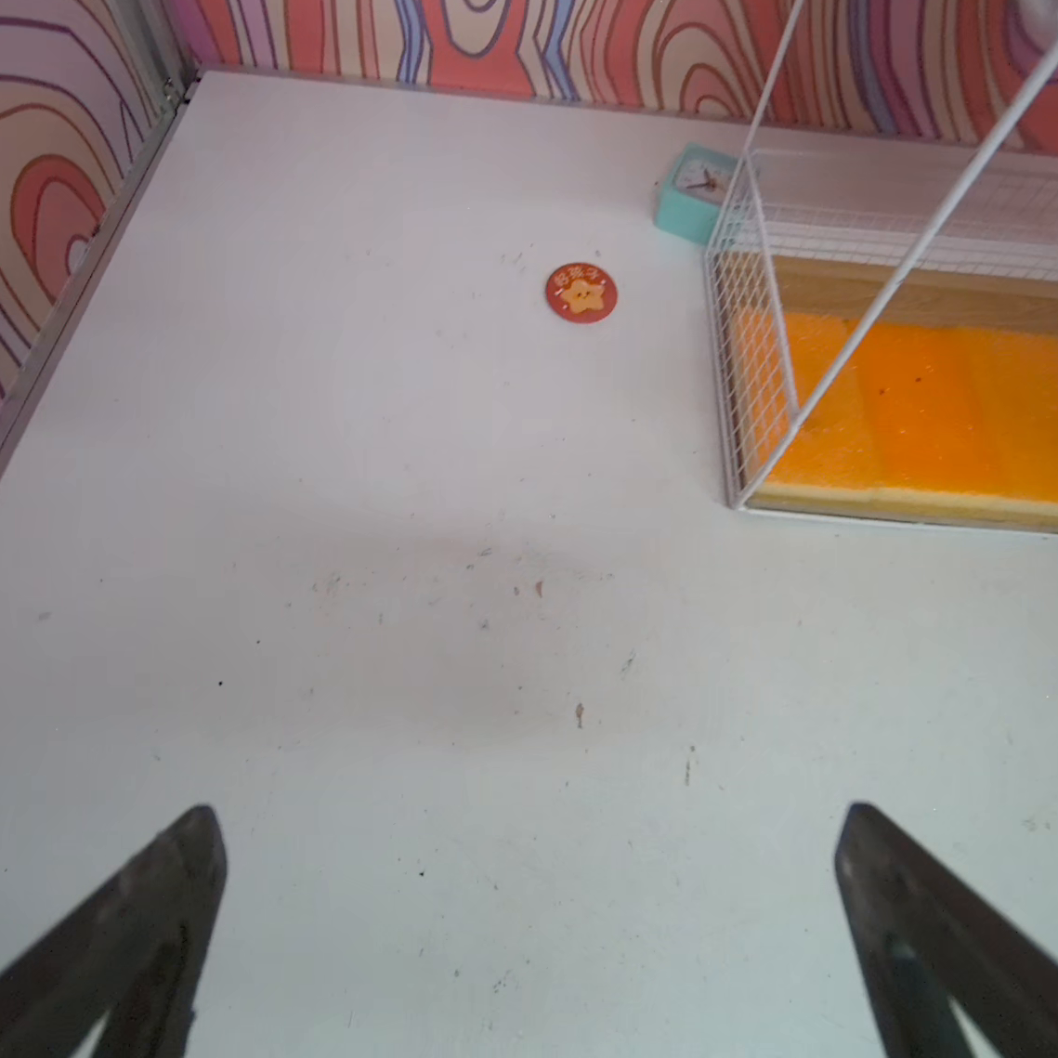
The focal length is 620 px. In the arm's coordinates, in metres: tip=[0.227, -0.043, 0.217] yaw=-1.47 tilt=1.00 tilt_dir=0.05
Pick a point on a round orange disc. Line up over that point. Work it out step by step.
Round orange disc: at (581, 289)
Where the gripper would land: (483, 875)
Offset right in the image ≈ 0.056 m
Offset up in the image ≈ 0.325 m
Image right, in the arm's axes = (cos(yaw), sin(yaw)) = (cos(-1.47), sin(-1.47)) = (0.101, -0.995)
Image up, in the arm's axes = (-sin(yaw), cos(yaw)) = (0.995, 0.101)
Move = offset right × image right + offset up × image up = 0.056 × (0.101, -0.995) + 0.325 × (0.995, 0.101) = (0.329, -0.023) m
Goal = tip + move = (0.227, -0.043) + (0.329, -0.023) = (0.556, -0.066) m
Length of the move = √(0.329² + (-0.023)²) = 0.330 m
Lined up to begin with (within 0.02 m)? 0.330 ≥ 0.02, so no
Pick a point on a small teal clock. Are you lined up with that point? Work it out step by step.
Small teal clock: at (692, 196)
Where the gripper would land: (483, 875)
Offset right in the image ≈ 0.134 m
Offset up in the image ≈ 0.388 m
Image right, in the arm's axes = (cos(yaw), sin(yaw)) = (cos(-1.47), sin(-1.47)) = (0.101, -0.995)
Image up, in the arm's axes = (-sin(yaw), cos(yaw)) = (0.995, 0.101)
Move = offset right × image right + offset up × image up = 0.134 × (0.101, -0.995) + 0.388 × (0.995, 0.101) = (0.400, -0.094) m
Goal = tip + move = (0.227, -0.043) + (0.400, -0.094) = (0.627, -0.137) m
Length of the move = √(0.400² + (-0.094)²) = 0.411 m
Lined up (within 0.02 m)? 0.411 ≥ 0.02, so no
